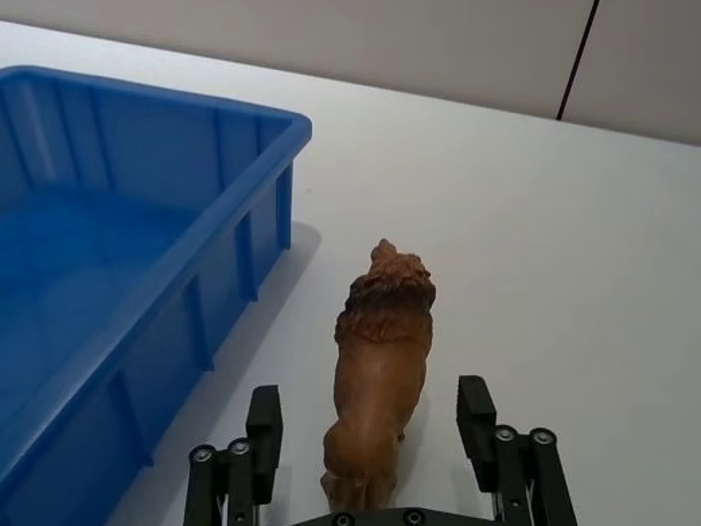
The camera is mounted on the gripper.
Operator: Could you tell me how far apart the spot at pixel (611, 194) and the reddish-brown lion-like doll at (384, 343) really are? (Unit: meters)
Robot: approx. 0.295 m
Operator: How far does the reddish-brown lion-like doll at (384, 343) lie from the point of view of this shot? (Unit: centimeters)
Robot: approx. 17.3 cm
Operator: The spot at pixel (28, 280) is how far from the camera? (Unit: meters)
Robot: approx. 0.258 m
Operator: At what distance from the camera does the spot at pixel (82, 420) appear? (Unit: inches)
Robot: approx. 5.6 in
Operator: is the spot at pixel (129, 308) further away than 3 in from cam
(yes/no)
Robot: yes
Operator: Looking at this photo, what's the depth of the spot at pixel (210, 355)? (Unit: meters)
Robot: approx. 0.221 m
